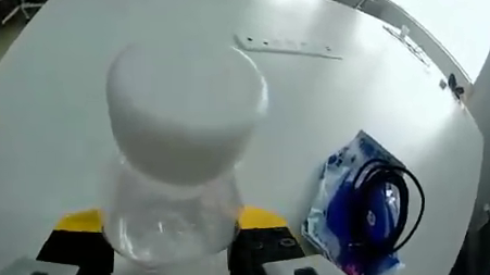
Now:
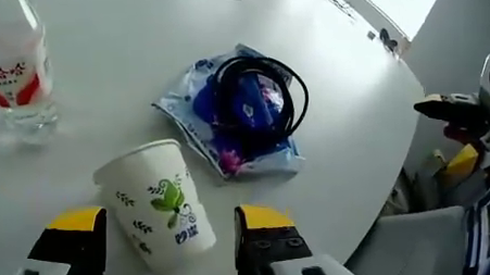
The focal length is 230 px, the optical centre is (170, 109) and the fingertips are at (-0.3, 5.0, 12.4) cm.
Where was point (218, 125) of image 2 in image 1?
[350, 244]
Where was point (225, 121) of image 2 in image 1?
[355, 237]
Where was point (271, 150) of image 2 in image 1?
[382, 261]
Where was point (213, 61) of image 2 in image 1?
[341, 157]
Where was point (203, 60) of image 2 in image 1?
[333, 156]
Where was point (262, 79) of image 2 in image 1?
[388, 186]
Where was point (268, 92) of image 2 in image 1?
[390, 198]
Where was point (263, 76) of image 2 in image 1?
[390, 183]
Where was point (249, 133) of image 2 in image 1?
[371, 247]
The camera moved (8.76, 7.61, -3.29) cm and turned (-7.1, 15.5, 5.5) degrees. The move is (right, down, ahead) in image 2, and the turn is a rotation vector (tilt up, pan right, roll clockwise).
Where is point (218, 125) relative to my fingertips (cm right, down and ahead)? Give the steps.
In image 1: (350, 244)
Lens distortion: too large to triangulate
Estimated depth ~ 23.0 cm
Right of the camera = (x - centre x) * depth / focal length = (218 - 170) * 23.0 / 230 = 4.8 cm
Down from the camera = (y - centre y) * depth / focal length = (125 - 109) * 23.0 / 230 = 1.6 cm
From the fingertips = (right, down, depth) - fingertips = (4.8, 1.6, 23.0) - (-0.3, 5.0, 12.4) = (5.1, -3.4, 10.6) cm
Between the fingers? no
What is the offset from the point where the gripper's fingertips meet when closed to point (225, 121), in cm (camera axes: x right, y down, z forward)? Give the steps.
In image 1: (355, 237)
Lens distortion: too large to triangulate
Estimated depth ~ 23.3 cm
Right of the camera = (x - centre x) * depth / focal length = (225 - 170) * 23.3 / 230 = 5.6 cm
Down from the camera = (y - centre y) * depth / focal length = (121 - 109) * 23.3 / 230 = 1.2 cm
From the fingertips = (right, down, depth) - fingertips = (5.6, 1.2, 23.3) - (-0.3, 5.0, 12.4) = (5.9, -3.8, 10.9) cm
Between the fingers? no
